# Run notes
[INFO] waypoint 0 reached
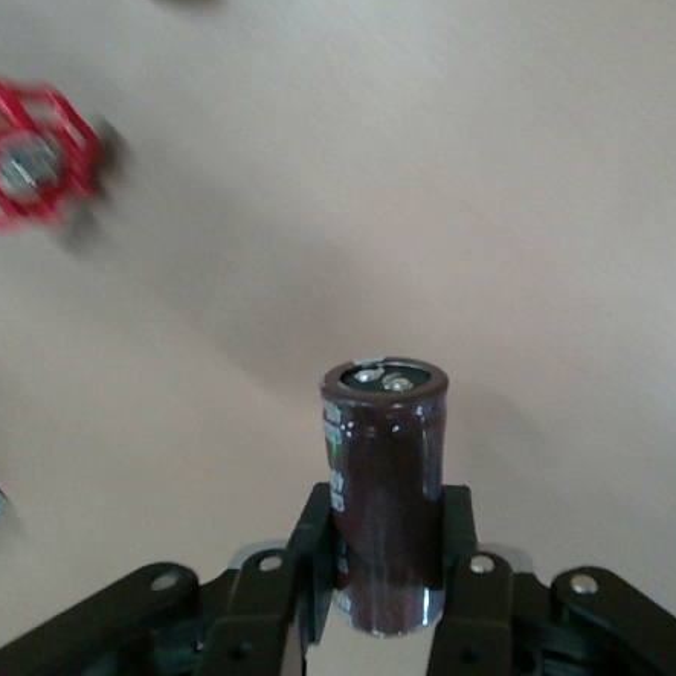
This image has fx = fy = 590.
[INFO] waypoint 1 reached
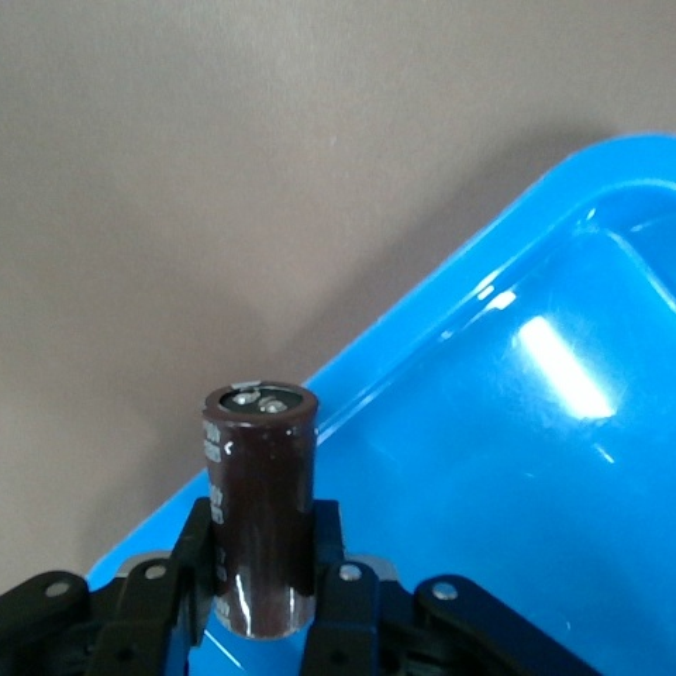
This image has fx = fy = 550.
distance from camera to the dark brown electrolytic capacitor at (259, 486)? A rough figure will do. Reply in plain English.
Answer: The camera is 13 centimeters from the dark brown electrolytic capacitor at (259, 486).
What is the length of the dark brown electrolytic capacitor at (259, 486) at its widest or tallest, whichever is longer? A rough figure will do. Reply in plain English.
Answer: 7 centimeters.
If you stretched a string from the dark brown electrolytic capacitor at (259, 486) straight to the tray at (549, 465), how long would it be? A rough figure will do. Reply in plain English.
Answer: My estimate is 12 centimeters.
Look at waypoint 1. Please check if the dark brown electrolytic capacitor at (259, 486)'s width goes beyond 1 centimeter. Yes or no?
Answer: yes
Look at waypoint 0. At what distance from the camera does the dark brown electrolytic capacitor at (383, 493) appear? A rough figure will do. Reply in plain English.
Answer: Somewhere near 13 centimeters.
